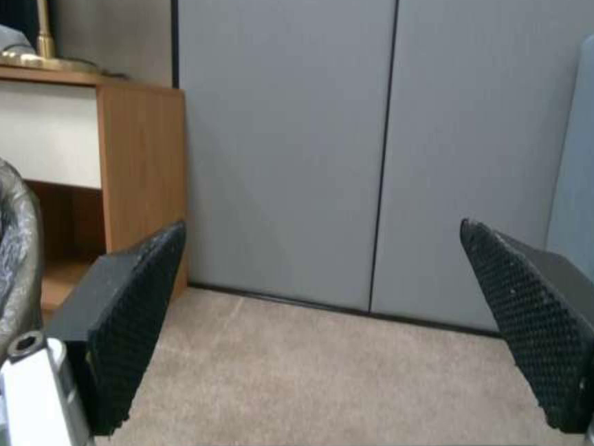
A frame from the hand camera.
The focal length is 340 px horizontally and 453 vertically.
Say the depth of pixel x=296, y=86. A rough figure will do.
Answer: It's 84 centimeters away.
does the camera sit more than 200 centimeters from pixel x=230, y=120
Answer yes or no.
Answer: No.
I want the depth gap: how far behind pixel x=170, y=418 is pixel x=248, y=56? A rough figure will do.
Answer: Close to 26 centimeters.
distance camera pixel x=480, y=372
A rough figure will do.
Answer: That's 76 centimeters.
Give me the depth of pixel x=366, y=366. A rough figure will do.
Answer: Approximately 76 centimeters.
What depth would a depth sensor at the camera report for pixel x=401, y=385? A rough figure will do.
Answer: It's about 71 centimeters away.
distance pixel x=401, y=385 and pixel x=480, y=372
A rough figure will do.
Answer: My estimate is 20 centimeters.
